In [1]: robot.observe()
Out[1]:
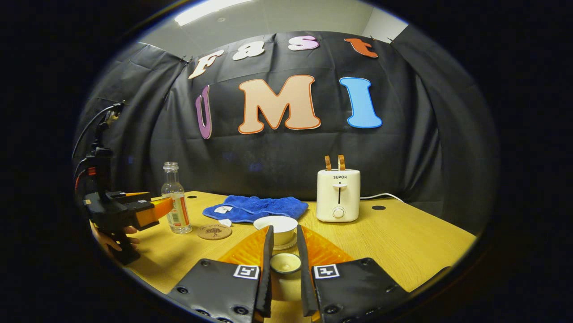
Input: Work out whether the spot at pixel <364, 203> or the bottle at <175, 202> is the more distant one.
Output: spot at pixel <364, 203>
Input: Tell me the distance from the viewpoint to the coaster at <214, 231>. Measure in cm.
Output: 30.3
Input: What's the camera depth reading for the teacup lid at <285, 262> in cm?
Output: 9.2
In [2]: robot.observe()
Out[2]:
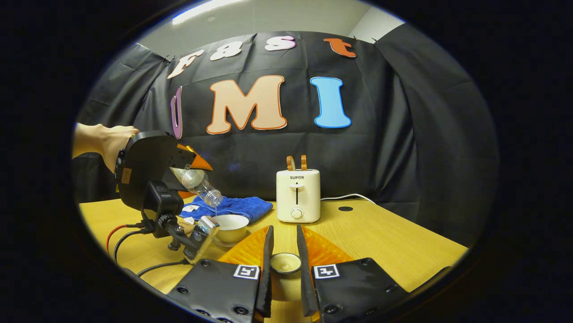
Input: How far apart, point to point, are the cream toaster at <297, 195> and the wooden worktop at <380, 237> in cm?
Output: 25.8
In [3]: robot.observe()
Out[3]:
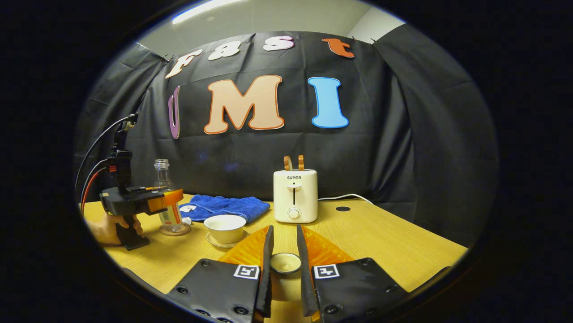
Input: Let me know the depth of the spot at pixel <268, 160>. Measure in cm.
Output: 61.7
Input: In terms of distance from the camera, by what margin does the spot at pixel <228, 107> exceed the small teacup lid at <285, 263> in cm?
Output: 47.9
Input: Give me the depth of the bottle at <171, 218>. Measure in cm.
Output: 23.5
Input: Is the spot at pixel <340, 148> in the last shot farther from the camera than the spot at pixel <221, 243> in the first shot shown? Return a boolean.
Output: true
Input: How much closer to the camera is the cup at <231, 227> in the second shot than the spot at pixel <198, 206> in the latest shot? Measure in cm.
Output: 19.5
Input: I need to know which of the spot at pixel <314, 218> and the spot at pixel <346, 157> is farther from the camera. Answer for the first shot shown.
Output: spot at pixel <346, 157>
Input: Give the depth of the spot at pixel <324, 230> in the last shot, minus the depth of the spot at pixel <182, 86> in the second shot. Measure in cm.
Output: -24.6
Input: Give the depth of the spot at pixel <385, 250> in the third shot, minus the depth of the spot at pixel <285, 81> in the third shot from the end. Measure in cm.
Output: -40.5
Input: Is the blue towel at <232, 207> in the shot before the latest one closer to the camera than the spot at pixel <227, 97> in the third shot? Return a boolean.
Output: true
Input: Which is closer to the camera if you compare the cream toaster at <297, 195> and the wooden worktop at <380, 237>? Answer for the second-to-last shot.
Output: wooden worktop
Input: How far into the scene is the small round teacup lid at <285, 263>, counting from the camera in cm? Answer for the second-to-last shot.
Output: 9.0
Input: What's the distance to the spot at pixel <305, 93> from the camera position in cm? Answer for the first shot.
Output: 57.6
